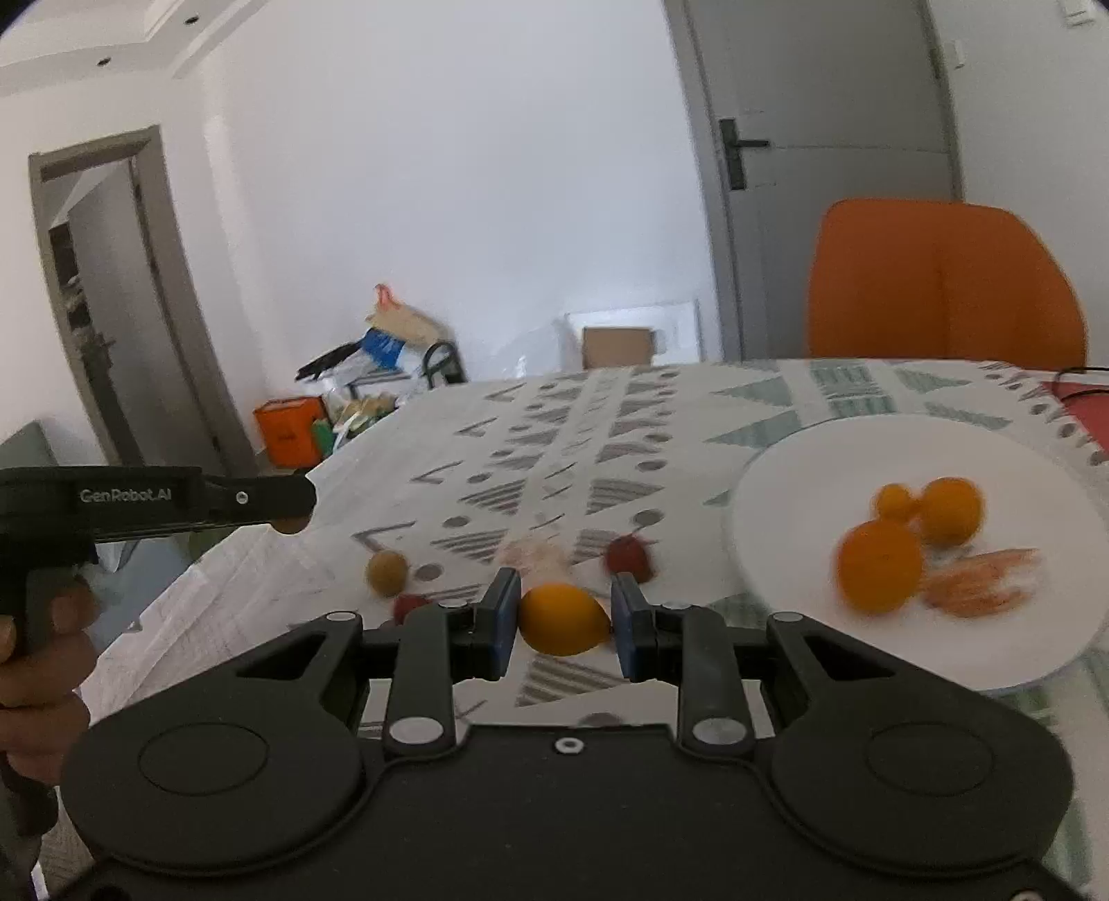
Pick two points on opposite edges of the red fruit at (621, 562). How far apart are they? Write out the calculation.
Actual size ≈ 2.3 cm
Edge pixels: (606, 566), (649, 555)
Size in the image = √((649 − 606)² + (566 − 555)²) = 44 px
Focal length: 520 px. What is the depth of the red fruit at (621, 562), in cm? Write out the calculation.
Distance = focal length × actual size / size in the image = 520 × 2.3 / 44 = 27.2 cm
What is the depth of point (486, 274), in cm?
182.2
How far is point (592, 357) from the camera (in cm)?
178.7
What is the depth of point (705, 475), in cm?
32.9
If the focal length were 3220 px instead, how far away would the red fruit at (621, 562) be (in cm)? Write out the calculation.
Distance = focal length × actual size / size in the image = 3220 × 2.3 / 44 = 168.3 cm
